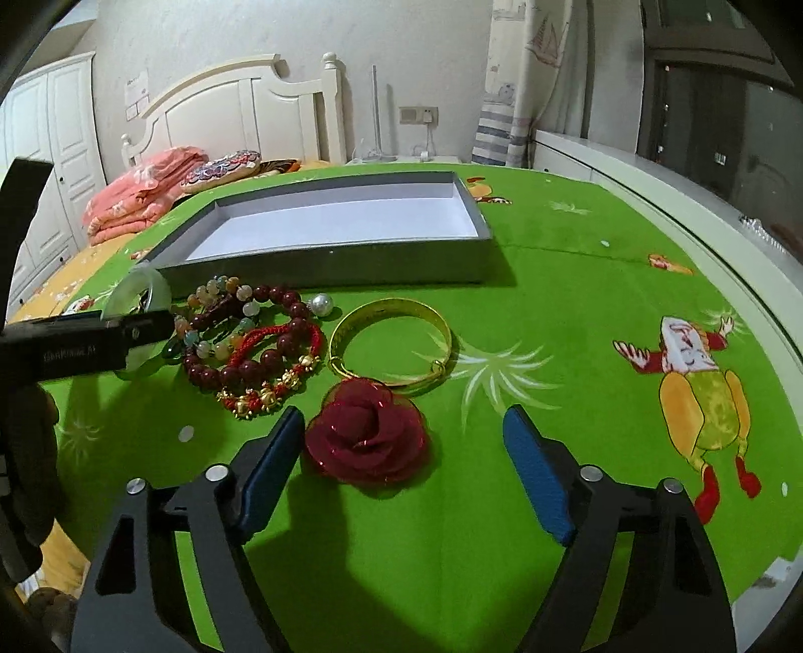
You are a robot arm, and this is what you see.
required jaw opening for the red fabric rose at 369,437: 4.1 cm
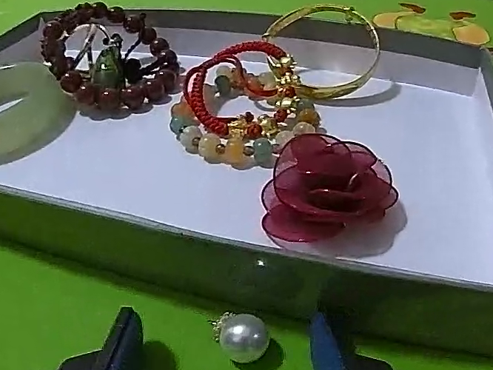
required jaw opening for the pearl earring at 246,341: 1.5 cm
